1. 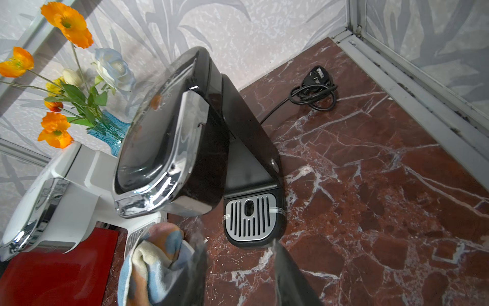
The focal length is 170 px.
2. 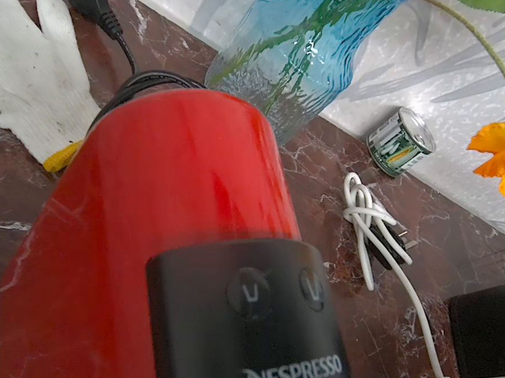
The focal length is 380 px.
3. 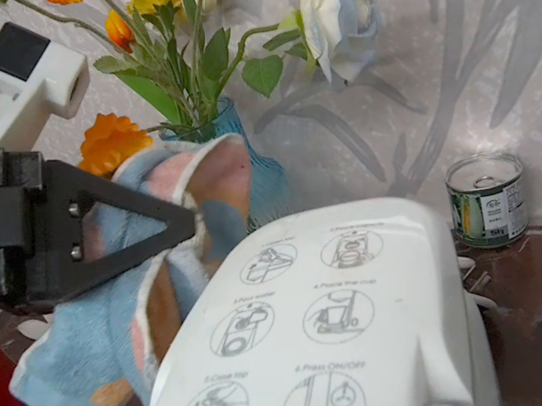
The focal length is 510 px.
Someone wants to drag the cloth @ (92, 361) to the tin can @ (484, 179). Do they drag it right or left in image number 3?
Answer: Right
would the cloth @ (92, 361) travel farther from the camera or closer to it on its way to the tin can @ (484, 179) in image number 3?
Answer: Farther
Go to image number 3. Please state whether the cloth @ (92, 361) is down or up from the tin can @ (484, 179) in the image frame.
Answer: Down
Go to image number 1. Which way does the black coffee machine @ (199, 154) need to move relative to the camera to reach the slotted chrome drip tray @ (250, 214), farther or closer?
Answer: Farther
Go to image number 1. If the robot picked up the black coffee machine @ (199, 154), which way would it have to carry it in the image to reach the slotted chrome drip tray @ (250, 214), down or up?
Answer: Down
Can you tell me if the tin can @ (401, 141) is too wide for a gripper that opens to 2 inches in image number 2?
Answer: Yep
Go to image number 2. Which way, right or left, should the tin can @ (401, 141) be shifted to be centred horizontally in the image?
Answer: Left
